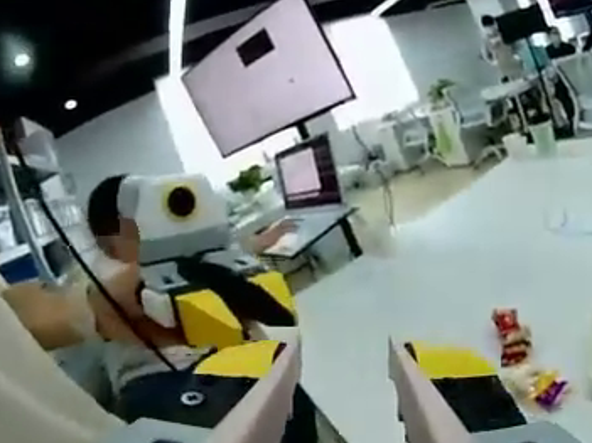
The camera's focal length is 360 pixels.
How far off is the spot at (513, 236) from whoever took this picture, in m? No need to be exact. 0.67 m
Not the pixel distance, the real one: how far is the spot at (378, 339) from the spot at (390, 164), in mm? 4719 mm
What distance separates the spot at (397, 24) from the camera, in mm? 5019 mm
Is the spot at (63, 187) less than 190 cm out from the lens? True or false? False
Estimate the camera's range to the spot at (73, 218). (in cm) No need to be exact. 271 cm
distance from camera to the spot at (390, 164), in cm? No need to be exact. 503 cm
